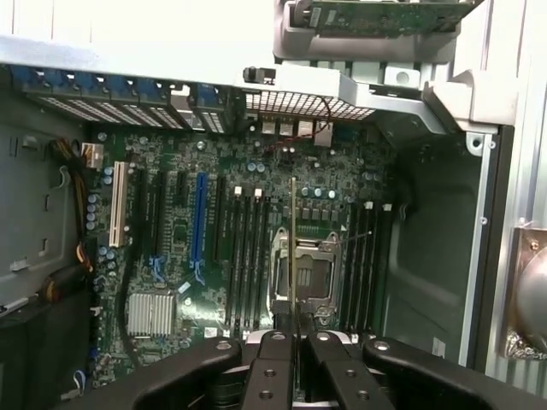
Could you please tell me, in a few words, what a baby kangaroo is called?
A joey
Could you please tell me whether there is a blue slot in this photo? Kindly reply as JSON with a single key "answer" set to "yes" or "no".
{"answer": "yes"}
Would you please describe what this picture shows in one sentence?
A black gripper reaches into an open computer case, over a green motherboard with several slots and a processor socket.
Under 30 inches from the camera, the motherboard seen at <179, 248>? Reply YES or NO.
YES
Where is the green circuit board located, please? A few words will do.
Inside an open computer case
